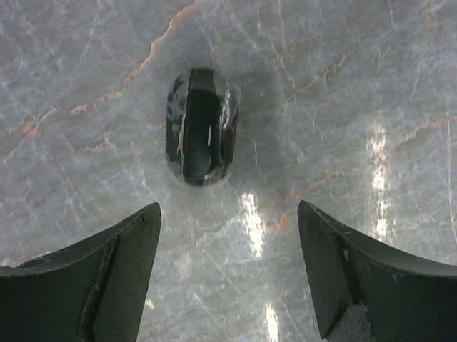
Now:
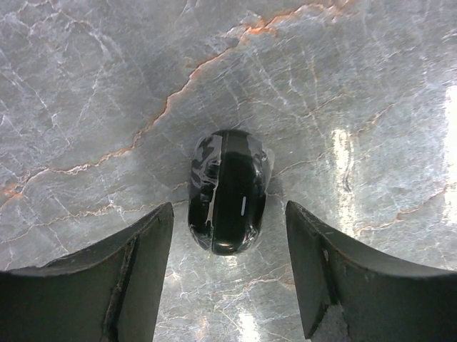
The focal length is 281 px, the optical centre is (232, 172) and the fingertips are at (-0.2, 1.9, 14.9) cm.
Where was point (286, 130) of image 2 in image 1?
[257, 72]
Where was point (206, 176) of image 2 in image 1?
[176, 107]
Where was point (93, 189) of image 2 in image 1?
[92, 127]
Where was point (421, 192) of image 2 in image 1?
[392, 136]
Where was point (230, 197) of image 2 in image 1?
[197, 126]
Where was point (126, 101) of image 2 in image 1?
[117, 47]
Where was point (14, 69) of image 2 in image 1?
[28, 20]
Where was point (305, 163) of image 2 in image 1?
[275, 105]
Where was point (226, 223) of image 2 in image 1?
[195, 152]
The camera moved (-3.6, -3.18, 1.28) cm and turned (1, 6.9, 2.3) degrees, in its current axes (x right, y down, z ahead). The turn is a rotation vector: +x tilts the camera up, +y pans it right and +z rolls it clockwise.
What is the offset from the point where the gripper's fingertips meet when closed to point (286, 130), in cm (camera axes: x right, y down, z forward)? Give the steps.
Match in image 1: (257, 72)
Lens distortion: small
Corrected for the turn = (257, 72) rotated by (-1, -6.9, -2.3) degrees = (219, 78)
Disparity in x = 219 - 286 = -67 px
Pixels from centre = 219 - 232 = -13 px
Depth = (focal length * move right - pixels from centre * move ahead) / disparity = (281 * (-3.6) - (-13) * 1.28) / (-67) = (-1011.6 - (-16.64)) / (-67) = -994.96 / (-67) = 14.9 cm
Right of the camera = (x - centre x) * depth / focal length = (286 - 232) * 14.9 / 281 = 2.9 cm
Down from the camera = (y - centre y) * depth / focal length = (130 - 172) * 14.9 / 281 = -2.2 cm
From the fingertips = (right, down, depth) - fingertips = (2.9, -2.2, 14.9) - (-0.2, 1.9, 14.9) = (3.1, -4.1, 0.0) cm
Between the fingers? no
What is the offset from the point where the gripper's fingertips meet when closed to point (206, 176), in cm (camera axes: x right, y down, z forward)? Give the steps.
Match in image 1: (176, 107)
Lens distortion: small
Corrected for the turn = (176, 107) rotated by (-1, -6.9, -2.3) degrees = (137, 113)
Disparity in x = 137 - 206 = -69 px
Pixels from centre = 137 - 232 = -95 px
Depth = (focal length * move right - pixels from centre * move ahead) / disparity = (281 * (-3.6) - (-95) * 1.28) / (-69) = (-1011.6 - (-121.6)) / (-69) = -890 / (-69) = 12.9 cm
Right of the camera = (x - centre x) * depth / focal length = (206 - 232) * 12.9 / 281 = -1.2 cm
Down from the camera = (y - centre y) * depth / focal length = (176 - 172) * 12.9 / 281 = 0.2 cm
From the fingertips = (right, down, depth) - fingertips = (-1.2, 0.2, 12.9) - (-0.2, 1.9, 14.9) = (-1.0, -1.7, -2.0) cm
Between the fingers? no
